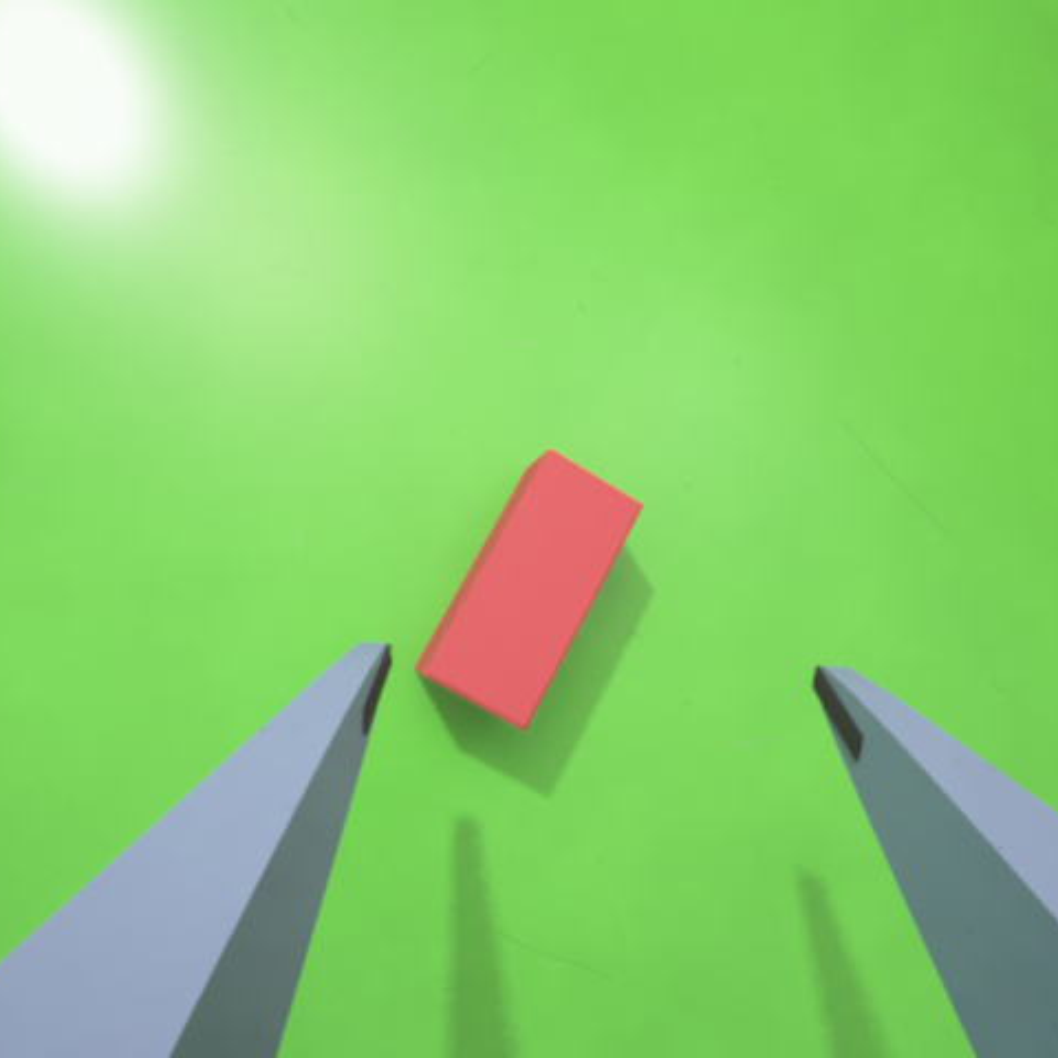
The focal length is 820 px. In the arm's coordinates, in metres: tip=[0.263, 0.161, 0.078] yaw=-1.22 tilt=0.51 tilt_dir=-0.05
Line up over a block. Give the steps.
Block: pixel (530, 589)
Spot straight below the gripper: (551, 656)
Gap right in the picture ≈ -0.005 m
Gap up in the picture ≈ 0.016 m
Picture right, in the arm's axes = (cos(yaw), sin(yaw)) = (cos(-1.22), sin(-1.22)) = (0.344, -0.939)
Picture up, in the arm's axes = (-sin(yaw), cos(yaw)) = (0.939, 0.344)
Move = gap right × picture right + gap up × picture up = -0.005 × (0.344, -0.939) + 0.016 × (0.939, 0.344) = (0.013, 0.010) m
Target = tip + move = (0.263, 0.161) + (0.013, 0.010) = (0.276, 0.171) m
Distance to move = √(0.013² + 0.010²) = 0.016 m
Lined up before the move (within 0.02 m)? 0.016 < 0.02, so yes
